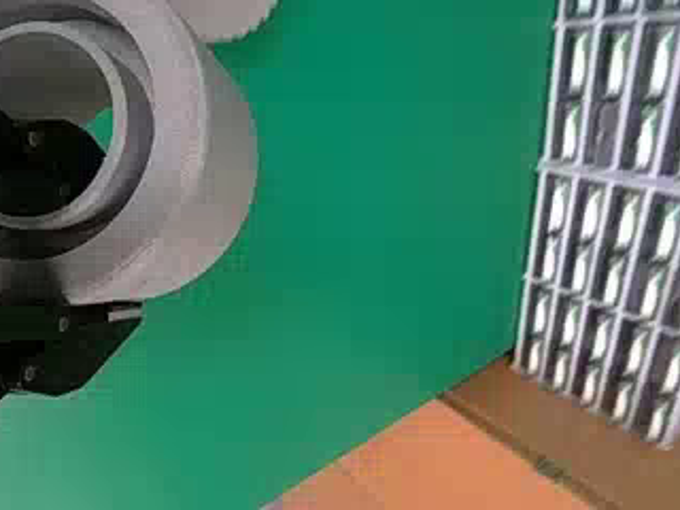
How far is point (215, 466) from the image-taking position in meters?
0.420

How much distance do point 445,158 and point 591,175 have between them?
198mm

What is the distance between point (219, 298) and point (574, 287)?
0.473 meters

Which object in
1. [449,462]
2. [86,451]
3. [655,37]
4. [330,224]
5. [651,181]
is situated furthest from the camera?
[449,462]

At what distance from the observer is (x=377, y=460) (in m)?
0.869

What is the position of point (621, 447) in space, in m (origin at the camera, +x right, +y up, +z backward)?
(0.359, -0.246, -0.587)

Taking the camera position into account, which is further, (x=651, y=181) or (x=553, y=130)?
(x=553, y=130)

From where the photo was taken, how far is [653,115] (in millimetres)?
486

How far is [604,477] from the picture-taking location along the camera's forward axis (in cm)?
55.0

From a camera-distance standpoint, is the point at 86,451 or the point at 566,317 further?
the point at 566,317

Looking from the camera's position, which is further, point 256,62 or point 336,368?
point 336,368

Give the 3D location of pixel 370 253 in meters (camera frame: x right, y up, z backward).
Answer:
(0.031, 0.001, -0.467)

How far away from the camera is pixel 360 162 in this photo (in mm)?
427

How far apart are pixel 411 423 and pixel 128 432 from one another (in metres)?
0.505

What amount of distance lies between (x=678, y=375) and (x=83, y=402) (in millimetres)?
620

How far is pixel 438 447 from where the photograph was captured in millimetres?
703

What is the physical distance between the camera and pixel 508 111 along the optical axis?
1.772ft

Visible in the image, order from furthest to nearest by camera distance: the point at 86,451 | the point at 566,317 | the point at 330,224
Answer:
the point at 566,317, the point at 330,224, the point at 86,451

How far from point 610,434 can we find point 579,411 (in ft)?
0.161

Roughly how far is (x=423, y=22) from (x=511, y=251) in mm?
333

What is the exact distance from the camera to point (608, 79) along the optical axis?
0.512m

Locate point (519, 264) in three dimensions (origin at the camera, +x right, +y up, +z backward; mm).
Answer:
(255, -14, -659)

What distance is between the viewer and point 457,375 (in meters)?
0.643
